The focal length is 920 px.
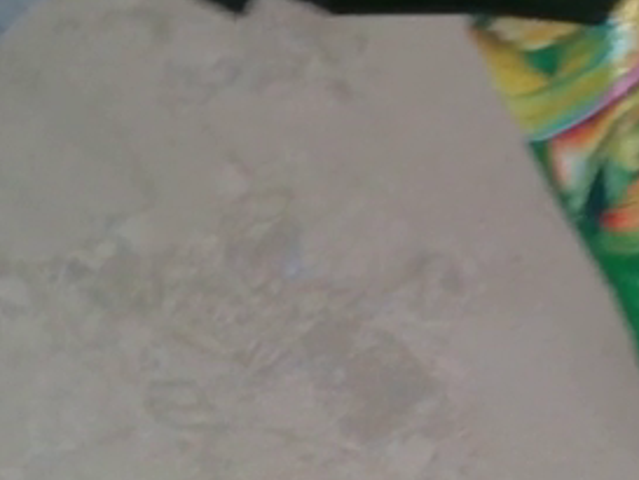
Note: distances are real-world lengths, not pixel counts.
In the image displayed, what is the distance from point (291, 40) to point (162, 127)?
0.276 ft

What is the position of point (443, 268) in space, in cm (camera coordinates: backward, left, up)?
(-38.9, -5.3, -1.2)

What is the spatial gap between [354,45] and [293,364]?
184 millimetres

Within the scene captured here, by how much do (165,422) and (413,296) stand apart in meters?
0.123

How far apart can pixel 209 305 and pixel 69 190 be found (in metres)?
0.140

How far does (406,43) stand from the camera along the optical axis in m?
0.479

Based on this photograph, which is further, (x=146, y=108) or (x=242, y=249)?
(x=146, y=108)

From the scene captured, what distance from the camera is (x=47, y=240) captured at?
1.710 feet

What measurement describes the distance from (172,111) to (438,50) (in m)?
0.156

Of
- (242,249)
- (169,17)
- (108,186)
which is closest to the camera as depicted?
(242,249)

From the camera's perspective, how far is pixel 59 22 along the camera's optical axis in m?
0.638

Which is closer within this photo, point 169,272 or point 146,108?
point 169,272

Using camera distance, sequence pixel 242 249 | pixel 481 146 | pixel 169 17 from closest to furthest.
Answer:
pixel 481 146
pixel 242 249
pixel 169 17

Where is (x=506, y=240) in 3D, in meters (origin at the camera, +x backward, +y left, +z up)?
(-0.382, -0.079, 0.000)

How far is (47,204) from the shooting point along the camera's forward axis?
538 millimetres

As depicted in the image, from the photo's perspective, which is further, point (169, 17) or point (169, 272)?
point (169, 17)

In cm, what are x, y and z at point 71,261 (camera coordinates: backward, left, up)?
(-50.3, 12.5, -1.2)

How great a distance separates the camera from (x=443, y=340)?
1.211 feet

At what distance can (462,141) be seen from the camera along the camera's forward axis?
424 mm

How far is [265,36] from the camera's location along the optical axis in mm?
534

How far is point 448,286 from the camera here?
1.255ft

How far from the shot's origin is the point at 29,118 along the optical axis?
59.3cm

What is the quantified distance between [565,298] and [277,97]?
210mm
